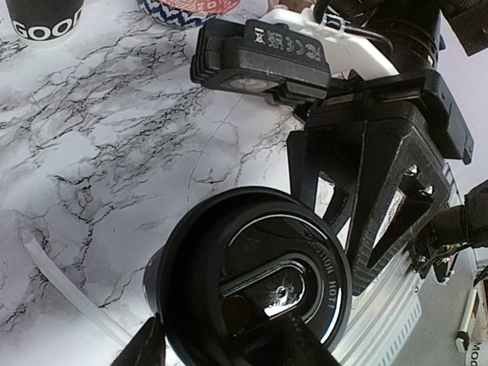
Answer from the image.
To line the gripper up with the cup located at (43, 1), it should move 13.0 cm to the left and 14.2 cm up.
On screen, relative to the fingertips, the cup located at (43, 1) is higher.
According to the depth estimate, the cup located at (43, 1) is 15.1 cm from the camera.
